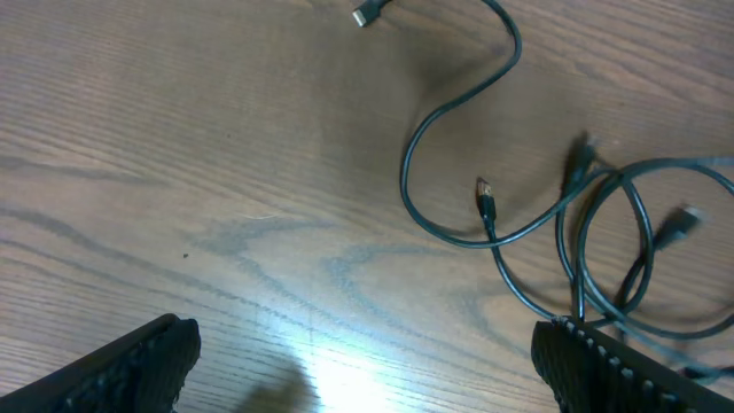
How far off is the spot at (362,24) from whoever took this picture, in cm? The depth is 32.9 cm.
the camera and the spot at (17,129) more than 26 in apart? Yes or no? no
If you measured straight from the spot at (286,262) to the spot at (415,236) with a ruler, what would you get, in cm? Roughly 11.1 cm.
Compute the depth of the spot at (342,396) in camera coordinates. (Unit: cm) The camera is 30.4 cm from the spot at (342,396).
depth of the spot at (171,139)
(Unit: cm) Estimated at 31.7 cm.
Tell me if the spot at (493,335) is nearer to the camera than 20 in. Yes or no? yes
